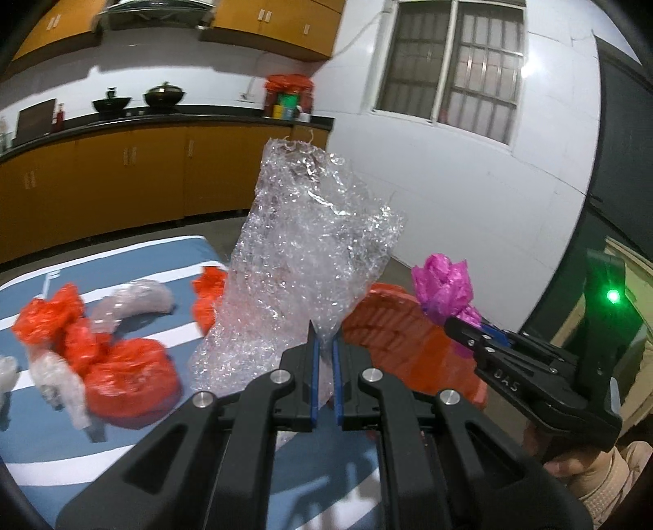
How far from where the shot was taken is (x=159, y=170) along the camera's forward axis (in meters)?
1.233

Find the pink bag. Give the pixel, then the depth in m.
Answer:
(443, 290), 0.201 m

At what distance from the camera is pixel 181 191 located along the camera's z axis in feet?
4.636

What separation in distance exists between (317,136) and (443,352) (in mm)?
1947

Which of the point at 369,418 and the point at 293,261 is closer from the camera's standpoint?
the point at 369,418

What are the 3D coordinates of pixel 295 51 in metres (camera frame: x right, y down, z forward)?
(-0.268, -1.902, 1.601)

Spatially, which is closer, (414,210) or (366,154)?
(414,210)

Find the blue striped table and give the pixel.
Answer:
(123, 440)

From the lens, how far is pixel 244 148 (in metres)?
1.555

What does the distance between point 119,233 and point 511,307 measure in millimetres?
2533

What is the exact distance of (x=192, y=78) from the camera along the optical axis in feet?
4.534

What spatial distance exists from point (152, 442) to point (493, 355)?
0.170 metres

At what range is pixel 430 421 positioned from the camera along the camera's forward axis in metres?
0.062

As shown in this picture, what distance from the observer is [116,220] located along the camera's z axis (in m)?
1.165

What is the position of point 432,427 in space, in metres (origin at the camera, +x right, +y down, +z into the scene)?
(0.033, 0.050, 0.061)

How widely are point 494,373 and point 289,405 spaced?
12.6cm

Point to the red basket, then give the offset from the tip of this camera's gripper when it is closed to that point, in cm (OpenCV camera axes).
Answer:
(404, 338), offset (15.4, 10.6, 32.6)

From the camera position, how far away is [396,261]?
1.730 meters

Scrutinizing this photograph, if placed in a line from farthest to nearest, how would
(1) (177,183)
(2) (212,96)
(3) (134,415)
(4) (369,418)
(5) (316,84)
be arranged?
(5) (316,84)
(2) (212,96)
(1) (177,183)
(3) (134,415)
(4) (369,418)

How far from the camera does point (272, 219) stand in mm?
121
